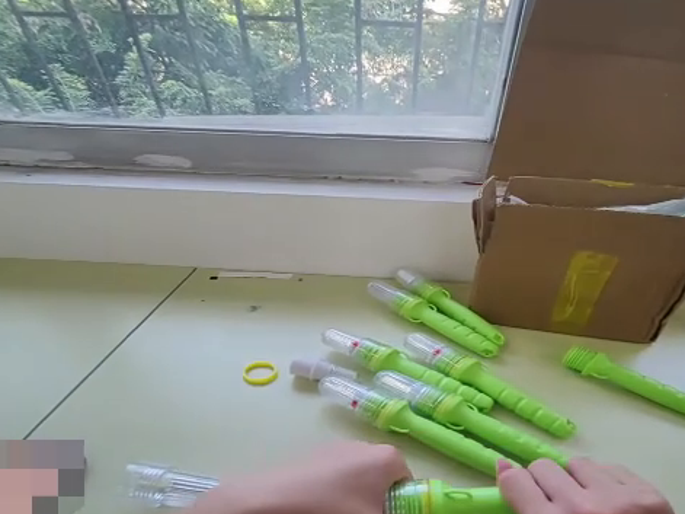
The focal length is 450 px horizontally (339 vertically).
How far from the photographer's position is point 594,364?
1.313 feet

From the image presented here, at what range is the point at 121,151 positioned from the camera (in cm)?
63.8

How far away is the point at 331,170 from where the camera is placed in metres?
0.597

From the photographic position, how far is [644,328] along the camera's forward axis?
0.442 meters

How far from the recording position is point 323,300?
554mm

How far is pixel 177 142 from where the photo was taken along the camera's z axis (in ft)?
2.004

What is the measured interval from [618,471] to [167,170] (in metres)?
0.644

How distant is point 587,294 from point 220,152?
479 mm

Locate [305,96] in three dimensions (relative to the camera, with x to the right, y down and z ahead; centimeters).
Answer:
(-37.5, -233.2, 560.9)

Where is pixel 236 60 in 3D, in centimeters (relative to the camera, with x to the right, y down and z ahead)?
(-103.8, -259.5, 525.7)

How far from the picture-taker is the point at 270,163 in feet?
1.983

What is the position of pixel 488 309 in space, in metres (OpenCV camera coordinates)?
(0.164, 0.077, 0.490)

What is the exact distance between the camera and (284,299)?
0.570 m

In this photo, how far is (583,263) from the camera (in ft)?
1.405
